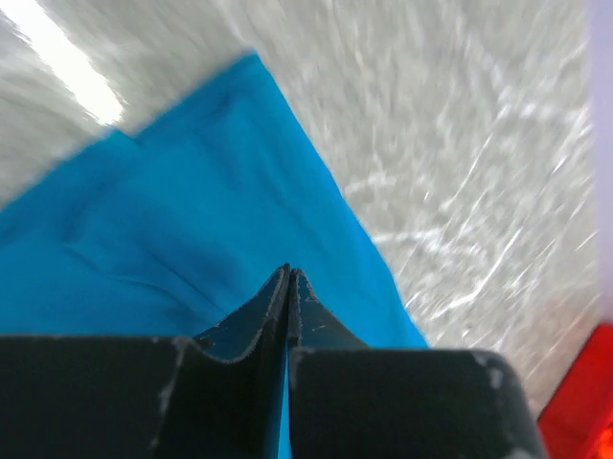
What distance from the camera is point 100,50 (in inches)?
6.18

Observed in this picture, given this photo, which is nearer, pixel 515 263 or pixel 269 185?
pixel 269 185

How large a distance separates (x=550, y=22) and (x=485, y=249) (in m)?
0.218

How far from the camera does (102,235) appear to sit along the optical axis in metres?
0.171

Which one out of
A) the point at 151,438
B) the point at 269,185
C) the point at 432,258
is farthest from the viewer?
the point at 432,258

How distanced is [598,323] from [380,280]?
604 mm

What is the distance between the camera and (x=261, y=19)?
192 mm

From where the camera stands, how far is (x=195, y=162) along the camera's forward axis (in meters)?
0.188

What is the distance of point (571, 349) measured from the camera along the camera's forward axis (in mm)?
614

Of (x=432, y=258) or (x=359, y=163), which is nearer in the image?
(x=359, y=163)

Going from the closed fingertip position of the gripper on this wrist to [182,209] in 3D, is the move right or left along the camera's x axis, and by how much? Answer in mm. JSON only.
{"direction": "left", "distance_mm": 56}

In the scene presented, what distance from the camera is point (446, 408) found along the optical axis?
1.19 inches

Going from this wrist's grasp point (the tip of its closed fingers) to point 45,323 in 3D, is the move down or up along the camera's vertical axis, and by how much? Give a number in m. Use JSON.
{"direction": "down", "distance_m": 0.024}

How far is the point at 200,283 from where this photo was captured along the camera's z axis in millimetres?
205

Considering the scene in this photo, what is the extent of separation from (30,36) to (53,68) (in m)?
0.012

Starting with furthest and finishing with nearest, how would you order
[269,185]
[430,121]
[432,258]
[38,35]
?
[432,258]
[430,121]
[269,185]
[38,35]

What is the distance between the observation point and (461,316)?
38.2cm

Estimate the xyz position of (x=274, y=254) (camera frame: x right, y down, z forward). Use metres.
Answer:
(-0.019, 0.014, 0.228)

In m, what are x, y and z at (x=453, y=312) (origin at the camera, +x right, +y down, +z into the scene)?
(0.147, 0.080, 0.371)

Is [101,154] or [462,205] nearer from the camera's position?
[101,154]

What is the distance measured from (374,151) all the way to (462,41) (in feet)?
0.381

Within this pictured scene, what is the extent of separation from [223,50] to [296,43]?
1.72 inches

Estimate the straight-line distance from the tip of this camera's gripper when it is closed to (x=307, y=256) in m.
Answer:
0.094

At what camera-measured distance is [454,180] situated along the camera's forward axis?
1.042ft

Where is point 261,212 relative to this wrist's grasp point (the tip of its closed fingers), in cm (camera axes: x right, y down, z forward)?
(-1.9, -2.9, 6.6)

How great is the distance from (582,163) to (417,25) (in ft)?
1.121

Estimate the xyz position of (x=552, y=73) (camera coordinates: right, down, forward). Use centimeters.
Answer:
(24.4, -15.7, 36.6)
